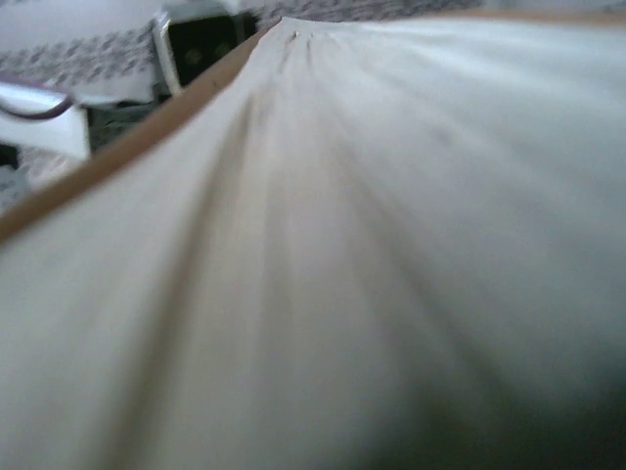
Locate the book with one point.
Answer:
(391, 245)

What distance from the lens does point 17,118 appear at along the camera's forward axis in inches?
14.44

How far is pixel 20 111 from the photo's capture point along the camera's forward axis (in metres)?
0.361

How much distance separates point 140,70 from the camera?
546mm

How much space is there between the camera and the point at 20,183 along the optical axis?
0.438 m

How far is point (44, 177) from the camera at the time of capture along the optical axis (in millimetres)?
438

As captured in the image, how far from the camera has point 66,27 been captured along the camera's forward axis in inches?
19.85

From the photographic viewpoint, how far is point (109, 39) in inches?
20.57

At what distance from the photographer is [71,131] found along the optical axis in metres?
0.346
